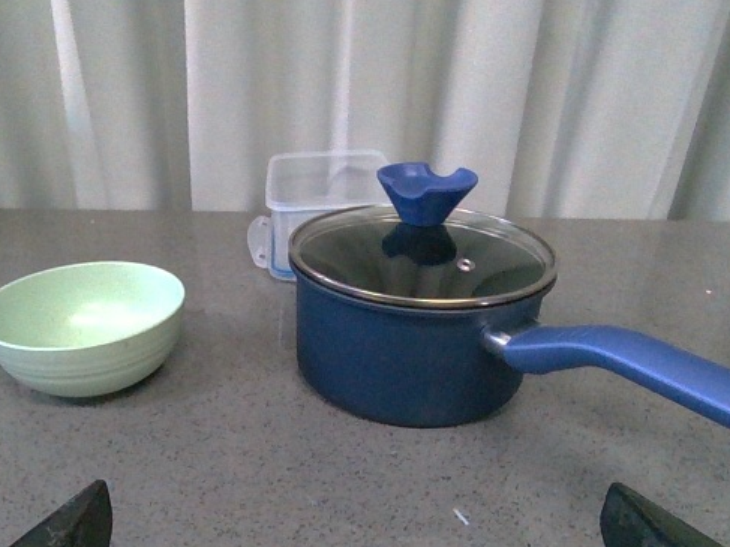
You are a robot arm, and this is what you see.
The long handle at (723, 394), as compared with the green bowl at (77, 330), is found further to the right in the image.
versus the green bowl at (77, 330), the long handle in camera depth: closer
